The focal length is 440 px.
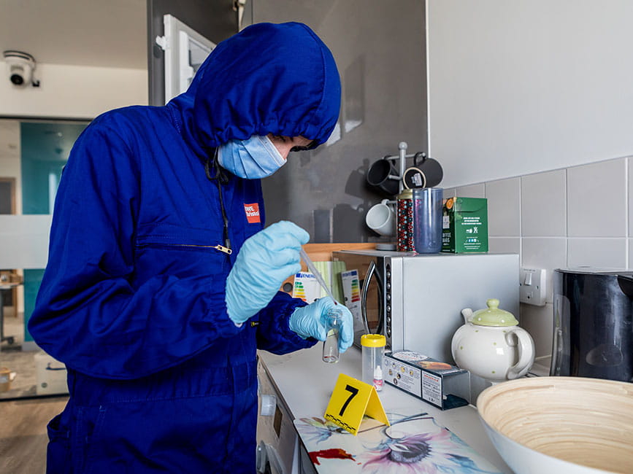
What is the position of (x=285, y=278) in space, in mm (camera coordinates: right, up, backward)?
(-51, -68, -724)

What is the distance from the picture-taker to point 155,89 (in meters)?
1.56

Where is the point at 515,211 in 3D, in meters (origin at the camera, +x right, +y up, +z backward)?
(0.61, 0.08, -1.39)

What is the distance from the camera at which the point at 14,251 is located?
3496mm

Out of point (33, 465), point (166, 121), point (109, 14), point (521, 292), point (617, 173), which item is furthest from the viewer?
point (109, 14)

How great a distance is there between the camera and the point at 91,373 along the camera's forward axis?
0.66 m

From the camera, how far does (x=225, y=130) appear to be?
785 mm

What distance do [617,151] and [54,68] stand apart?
12.9ft

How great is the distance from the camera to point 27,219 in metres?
3.52

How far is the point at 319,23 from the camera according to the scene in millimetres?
1815

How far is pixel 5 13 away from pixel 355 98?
7.93 ft

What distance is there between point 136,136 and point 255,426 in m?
0.61

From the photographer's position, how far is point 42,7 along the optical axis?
2.68 metres

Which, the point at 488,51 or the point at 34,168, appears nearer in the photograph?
the point at 488,51

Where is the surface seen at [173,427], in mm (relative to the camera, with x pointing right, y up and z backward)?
(-254, -339, -783)

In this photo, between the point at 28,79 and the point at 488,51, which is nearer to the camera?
the point at 488,51

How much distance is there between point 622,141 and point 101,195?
1.14 m

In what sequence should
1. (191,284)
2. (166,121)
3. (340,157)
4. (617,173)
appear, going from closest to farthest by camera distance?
1. (191,284)
2. (166,121)
3. (617,173)
4. (340,157)

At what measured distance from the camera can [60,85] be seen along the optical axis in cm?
353

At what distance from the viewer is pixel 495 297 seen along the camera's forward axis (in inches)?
51.1

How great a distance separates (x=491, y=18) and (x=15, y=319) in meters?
3.92

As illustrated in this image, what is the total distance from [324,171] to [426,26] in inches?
30.5

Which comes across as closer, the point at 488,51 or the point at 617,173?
the point at 617,173
